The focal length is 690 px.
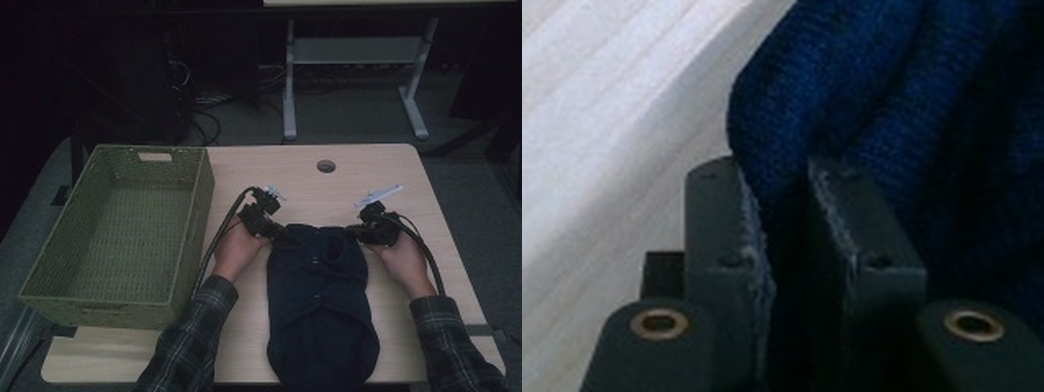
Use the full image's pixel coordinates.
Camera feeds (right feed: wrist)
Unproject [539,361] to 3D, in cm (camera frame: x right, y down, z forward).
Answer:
(-3.8, 2.6, 10.5)

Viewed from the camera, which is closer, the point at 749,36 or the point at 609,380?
the point at 609,380

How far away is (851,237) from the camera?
0.272 ft

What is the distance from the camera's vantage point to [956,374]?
6.7 cm

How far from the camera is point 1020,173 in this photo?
0.347 feet

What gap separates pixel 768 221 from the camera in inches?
3.84

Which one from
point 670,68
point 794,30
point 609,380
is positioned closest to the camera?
point 609,380

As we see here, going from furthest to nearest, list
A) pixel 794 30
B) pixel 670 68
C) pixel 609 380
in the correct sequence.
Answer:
pixel 670 68 → pixel 794 30 → pixel 609 380

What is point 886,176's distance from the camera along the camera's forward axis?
0.355 ft

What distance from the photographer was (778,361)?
95 mm

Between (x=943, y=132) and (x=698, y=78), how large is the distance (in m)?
0.044

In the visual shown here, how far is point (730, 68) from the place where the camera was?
0.126 m

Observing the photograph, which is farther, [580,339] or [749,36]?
[749,36]

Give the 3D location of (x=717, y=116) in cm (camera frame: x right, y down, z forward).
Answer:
(-1.2, -1.4, 12.1)

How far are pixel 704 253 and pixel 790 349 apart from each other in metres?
0.022

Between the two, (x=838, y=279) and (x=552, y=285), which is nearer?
(x=838, y=279)

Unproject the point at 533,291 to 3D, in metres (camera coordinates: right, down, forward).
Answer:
(-0.040, 0.015, 0.107)

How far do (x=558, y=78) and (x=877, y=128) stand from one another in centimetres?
5.6

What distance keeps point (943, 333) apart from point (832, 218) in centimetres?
2.0

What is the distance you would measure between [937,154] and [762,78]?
0.033 metres

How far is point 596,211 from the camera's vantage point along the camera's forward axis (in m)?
0.113

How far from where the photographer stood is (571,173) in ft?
0.373

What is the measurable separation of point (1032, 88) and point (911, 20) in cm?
2.3
